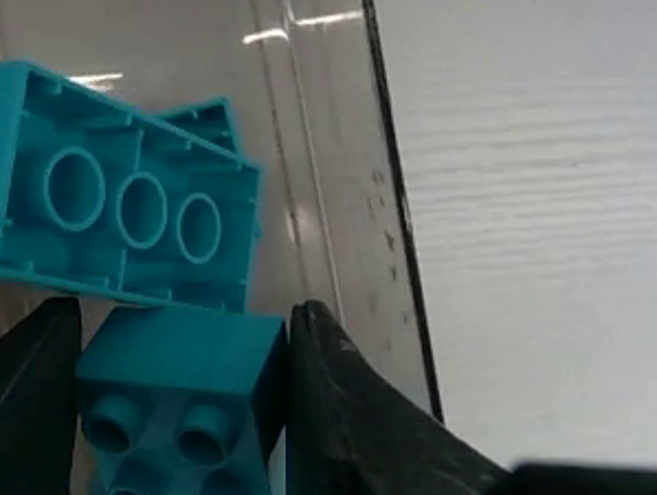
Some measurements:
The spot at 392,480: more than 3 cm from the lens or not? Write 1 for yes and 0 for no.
1

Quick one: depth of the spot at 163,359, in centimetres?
Approximately 13.2 cm.

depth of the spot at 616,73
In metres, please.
Its depth is about 0.226 m.

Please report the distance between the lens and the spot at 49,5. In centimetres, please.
Roughly 18.9 cm from the viewpoint.

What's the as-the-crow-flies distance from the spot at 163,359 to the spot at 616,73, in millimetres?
Estimated: 148 mm.

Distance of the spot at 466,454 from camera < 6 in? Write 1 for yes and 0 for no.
1

